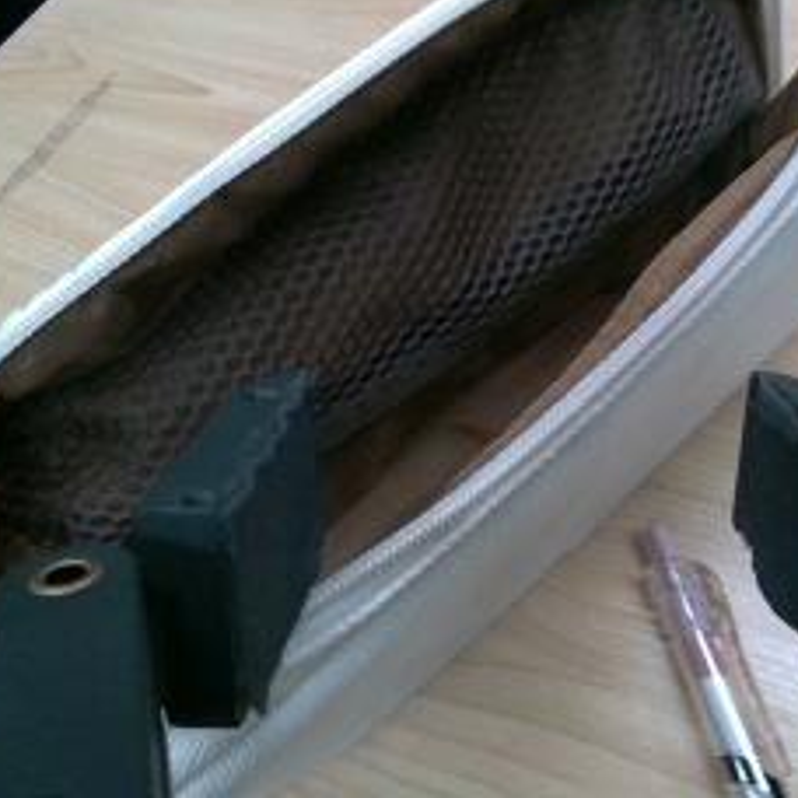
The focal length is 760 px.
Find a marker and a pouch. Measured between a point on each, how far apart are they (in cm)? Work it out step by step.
Marker: pixel (684, 582), depth ≈ 18.4 cm
Pouch: pixel (526, 229), depth ≈ 16.0 cm
Difference in the image plane ≈ 9.0 cm
Depth difference = 18.4 − 16.0 = 2.4 cm
Distance = √(difference in the image plane² + depth difference²) = √(9.0² + 2.4²) = 9.3 cm
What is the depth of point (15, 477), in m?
0.13
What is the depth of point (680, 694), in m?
0.17
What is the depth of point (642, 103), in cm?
16.2
